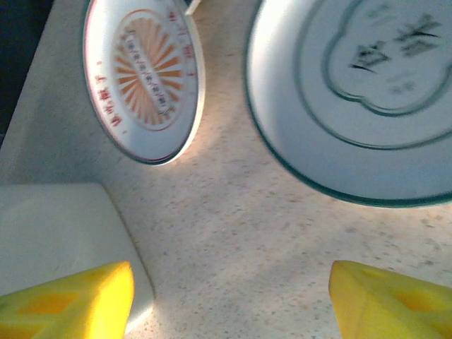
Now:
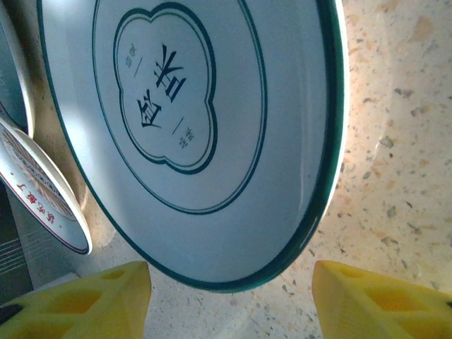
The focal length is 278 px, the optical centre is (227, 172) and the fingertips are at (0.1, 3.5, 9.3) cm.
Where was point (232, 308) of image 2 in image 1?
[343, 235]
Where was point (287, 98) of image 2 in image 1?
out of view
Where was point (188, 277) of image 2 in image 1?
[341, 192]
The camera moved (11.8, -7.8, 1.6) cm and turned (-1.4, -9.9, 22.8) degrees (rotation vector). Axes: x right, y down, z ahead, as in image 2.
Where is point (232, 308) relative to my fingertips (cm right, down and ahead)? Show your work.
Match in image 1: (343, 235)
Lens distortion: small
With the camera's turn undone = (343, 235) rotated by (1.4, 9.9, -22.8) degrees = (419, 169)
Shift in x = 419 − 232 = 187 px
Pixels from centre = 419 − 227 = 192 px
Depth = (focal length × move right − pixels from centre × move ahead) / shift = (278 × 11.8 − 192 × 1.6) / 187 = (3280.4 − 307.2) / 187 = 2973.2 / 187 = 15.9 cm
Right of the camera = (x − centre x) × depth / focal length = (232 − 227) × 15.9 / 278 = 0.3 cm
Down from the camera = (y − centre y) × depth / focal length = (308 − 172) × 15.9 / 278 = 7.8 cm
Offset = (right, down, depth) − fingertips = (0.3, 7.8, 15.9) − (0.1, 3.5, 9.3) = (0.2, 4.3, 6.6) cm
Would closing now pinch that exact spot? no
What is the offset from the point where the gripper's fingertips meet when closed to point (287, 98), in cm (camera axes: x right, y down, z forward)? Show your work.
Match in image 1: out of view, so can't triangulate
Depth by eye ≈ 8.1 cm
Right of the camera = (x − centre x) × depth / focal length = (287 − 227) × 8.1 / 278 = 1.7 cm
Down from the camera = (y − centre y) × depth / focal length = (98 − 172) × 8.1 / 278 = -2.2 cm
Offset = (right, down, depth) − fingertips = (1.7, -2.2, 8.1) − (0.1, 3.5, 9.3) = (1.6, -5.7, -1.2) cm
Would closing now pinch that exact spot? no
